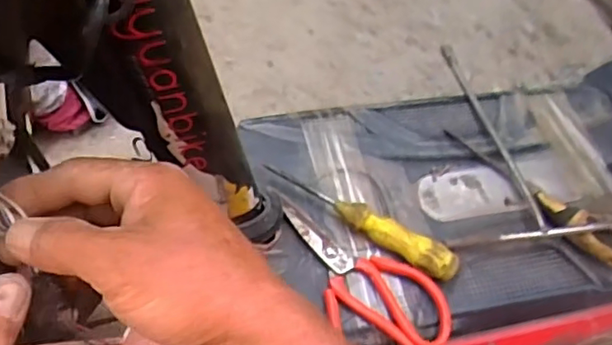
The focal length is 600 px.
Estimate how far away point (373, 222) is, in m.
0.54
